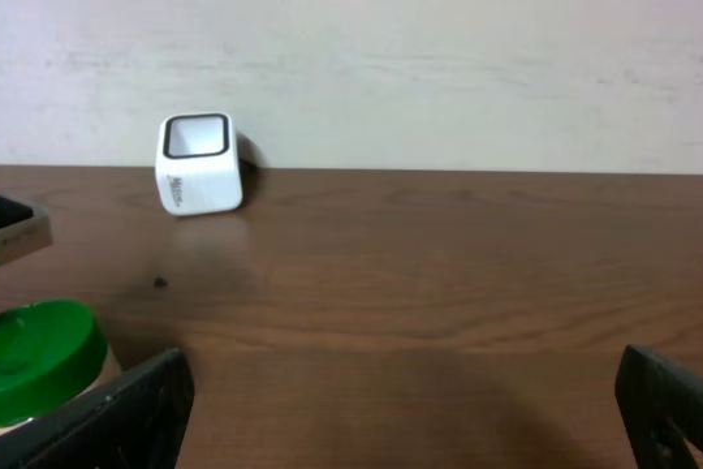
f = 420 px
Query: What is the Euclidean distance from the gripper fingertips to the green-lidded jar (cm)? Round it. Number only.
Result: 20
